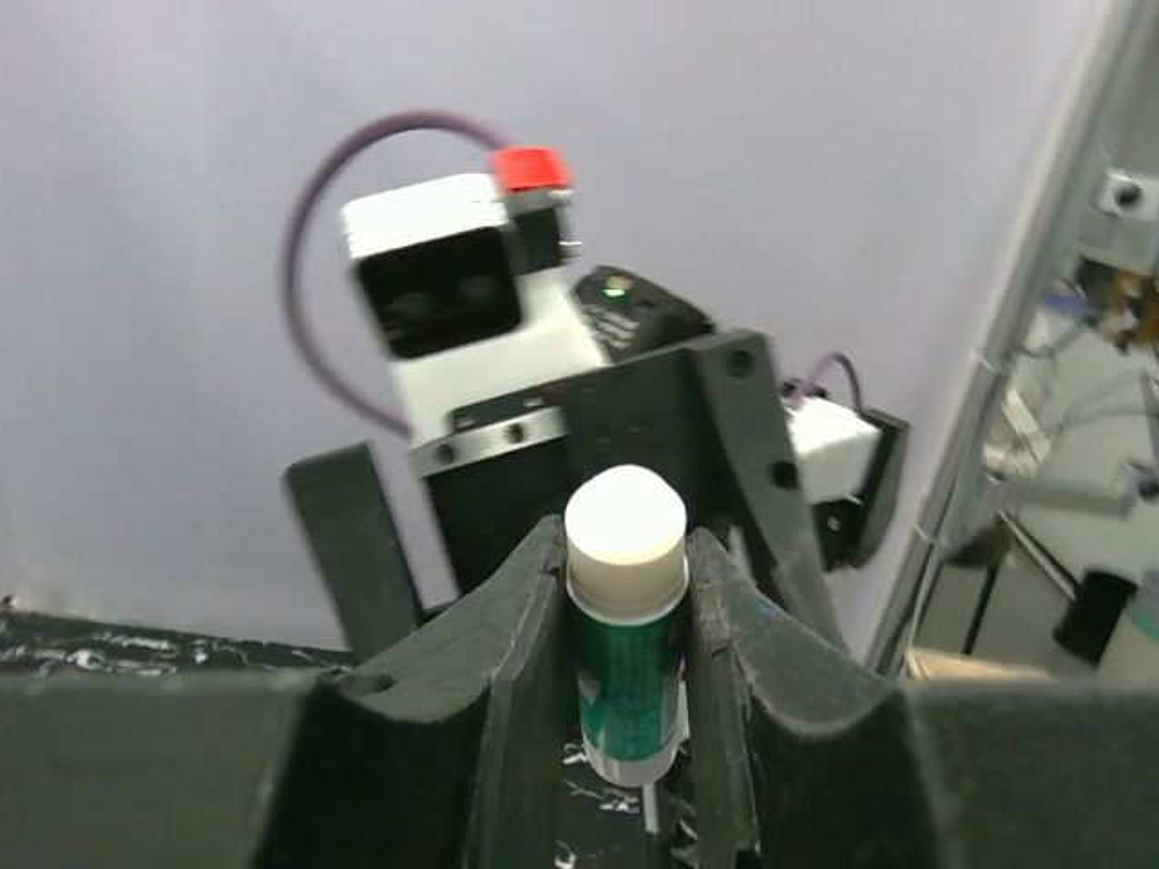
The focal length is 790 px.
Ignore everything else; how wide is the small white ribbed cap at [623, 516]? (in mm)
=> Approximately 16 mm.
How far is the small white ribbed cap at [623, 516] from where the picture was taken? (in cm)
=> Its depth is about 11.1 cm.
